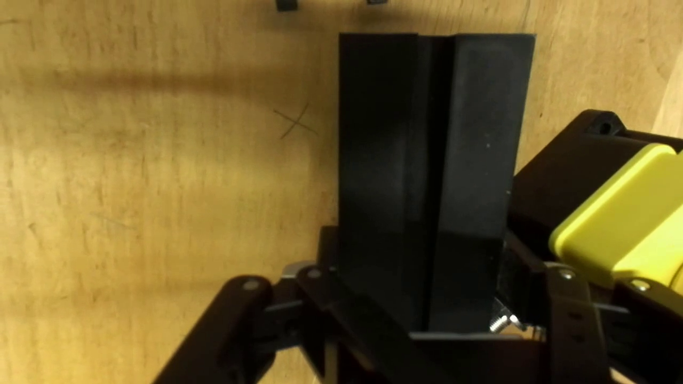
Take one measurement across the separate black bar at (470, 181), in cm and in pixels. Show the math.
Real span ≈ 2.5 cm
Edges: (443, 179), (511, 185)
Span in the image = √((511 - 443)² + (185 - 179)²) = 68 px
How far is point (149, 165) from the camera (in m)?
0.16
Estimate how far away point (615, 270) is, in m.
0.12
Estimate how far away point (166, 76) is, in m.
0.15
